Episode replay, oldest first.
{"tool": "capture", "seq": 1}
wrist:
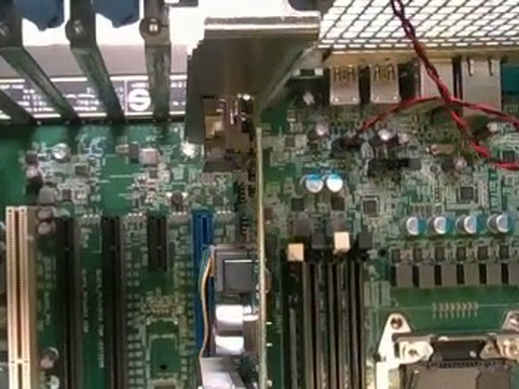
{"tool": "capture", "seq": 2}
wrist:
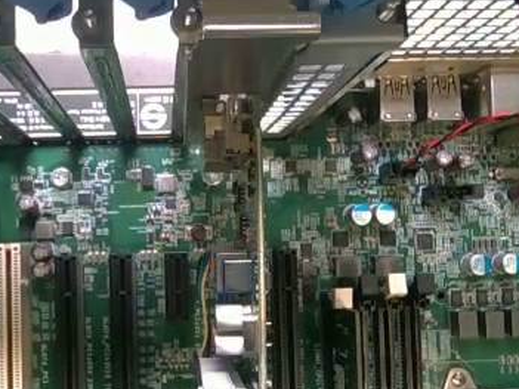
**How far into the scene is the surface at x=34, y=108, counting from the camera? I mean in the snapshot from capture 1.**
about 23.2 cm

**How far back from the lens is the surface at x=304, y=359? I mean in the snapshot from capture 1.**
about 26.6 cm

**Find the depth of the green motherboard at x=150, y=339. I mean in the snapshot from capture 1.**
about 26.0 cm

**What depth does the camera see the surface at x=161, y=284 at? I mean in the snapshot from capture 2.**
about 22.2 cm

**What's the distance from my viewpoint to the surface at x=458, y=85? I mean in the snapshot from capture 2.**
about 23.1 cm

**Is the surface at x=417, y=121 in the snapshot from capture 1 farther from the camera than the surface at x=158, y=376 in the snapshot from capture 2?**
yes

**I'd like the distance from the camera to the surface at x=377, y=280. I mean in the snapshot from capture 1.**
about 27.8 cm

